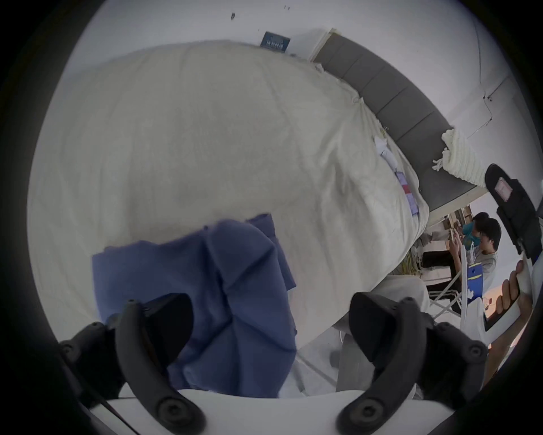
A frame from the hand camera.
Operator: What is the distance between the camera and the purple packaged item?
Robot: About 45.1cm.
